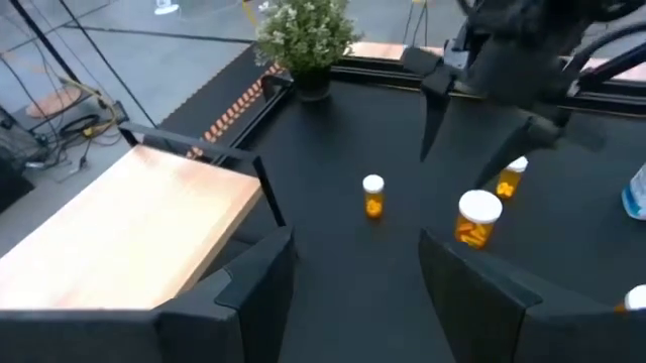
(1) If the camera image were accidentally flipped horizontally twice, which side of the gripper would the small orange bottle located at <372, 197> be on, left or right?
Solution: right
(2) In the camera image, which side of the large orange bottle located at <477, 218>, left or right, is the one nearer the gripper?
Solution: left
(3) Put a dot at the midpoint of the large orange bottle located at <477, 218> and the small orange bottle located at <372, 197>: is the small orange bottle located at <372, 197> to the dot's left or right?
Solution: left
